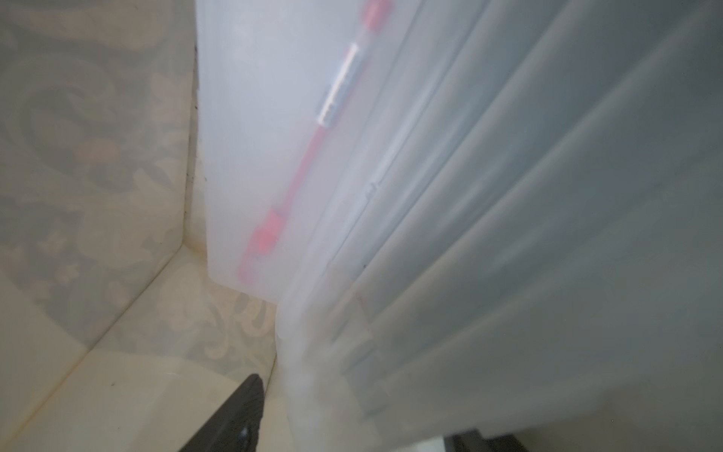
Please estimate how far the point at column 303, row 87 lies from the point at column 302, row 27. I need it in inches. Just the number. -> 0.6
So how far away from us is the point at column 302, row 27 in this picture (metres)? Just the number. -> 0.069
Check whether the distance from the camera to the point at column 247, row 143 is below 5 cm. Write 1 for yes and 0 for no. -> 0
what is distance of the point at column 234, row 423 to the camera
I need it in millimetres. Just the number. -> 70
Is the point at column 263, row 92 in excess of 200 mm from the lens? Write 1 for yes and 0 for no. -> 0
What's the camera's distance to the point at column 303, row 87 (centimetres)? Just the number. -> 8.0
